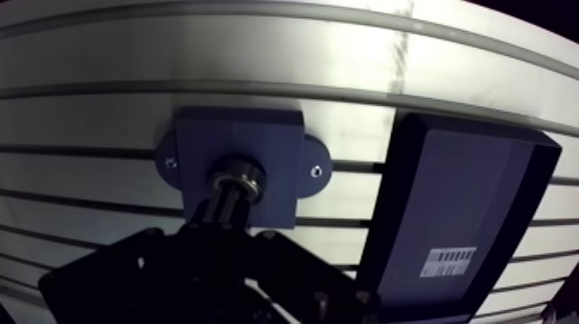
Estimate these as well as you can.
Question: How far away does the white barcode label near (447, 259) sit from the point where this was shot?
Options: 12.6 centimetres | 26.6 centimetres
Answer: 26.6 centimetres

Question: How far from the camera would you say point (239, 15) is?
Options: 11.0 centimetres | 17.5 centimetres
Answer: 17.5 centimetres

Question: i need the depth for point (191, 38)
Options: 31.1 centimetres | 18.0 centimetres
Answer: 18.0 centimetres

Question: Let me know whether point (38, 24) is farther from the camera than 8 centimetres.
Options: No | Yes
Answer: Yes

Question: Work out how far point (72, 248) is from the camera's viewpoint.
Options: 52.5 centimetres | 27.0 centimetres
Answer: 27.0 centimetres

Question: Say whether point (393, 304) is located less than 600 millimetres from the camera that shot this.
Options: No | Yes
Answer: Yes

